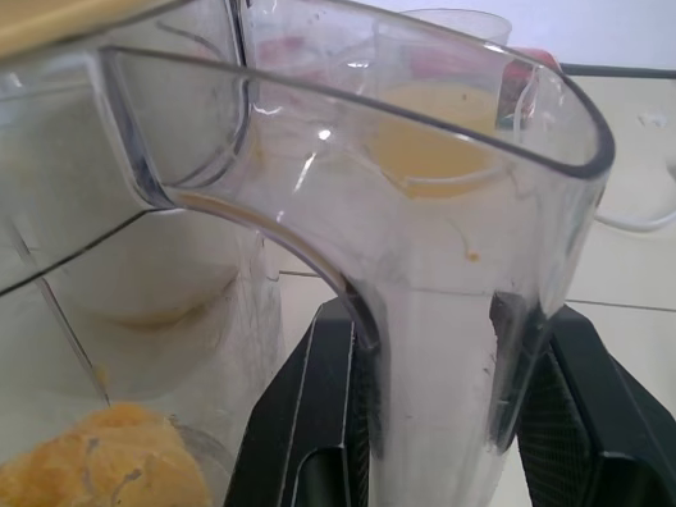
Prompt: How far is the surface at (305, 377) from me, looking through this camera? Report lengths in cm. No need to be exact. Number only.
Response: 7

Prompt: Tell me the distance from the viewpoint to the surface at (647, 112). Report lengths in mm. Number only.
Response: 450

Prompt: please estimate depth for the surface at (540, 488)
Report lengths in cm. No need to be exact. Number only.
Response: 7

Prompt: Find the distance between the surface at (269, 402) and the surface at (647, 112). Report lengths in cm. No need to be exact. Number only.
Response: 51

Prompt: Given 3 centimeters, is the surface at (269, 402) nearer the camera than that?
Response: nope

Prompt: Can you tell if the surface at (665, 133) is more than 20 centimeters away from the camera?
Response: yep

